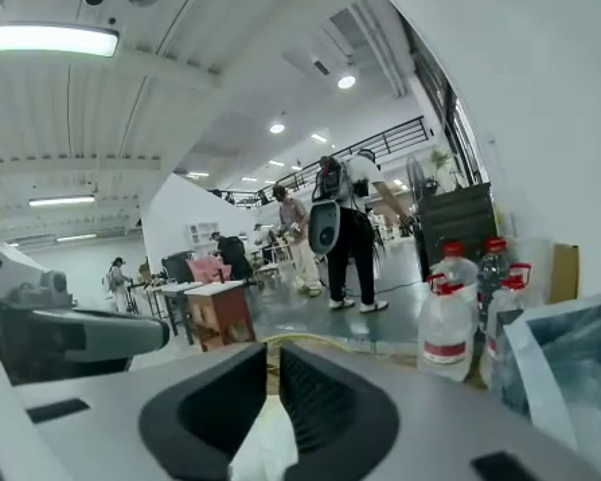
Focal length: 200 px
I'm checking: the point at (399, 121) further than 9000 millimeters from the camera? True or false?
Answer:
false
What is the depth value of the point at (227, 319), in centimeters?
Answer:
The camera is 180 centimeters from the point at (227, 319).
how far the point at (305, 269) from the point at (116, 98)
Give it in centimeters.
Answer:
About 311 centimeters apart.
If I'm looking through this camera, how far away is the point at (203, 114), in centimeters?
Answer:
193 centimeters, roughly.
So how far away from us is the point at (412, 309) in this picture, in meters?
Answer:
Close to 1.61 meters.
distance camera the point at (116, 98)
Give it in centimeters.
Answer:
The camera is 132 centimeters from the point at (116, 98).
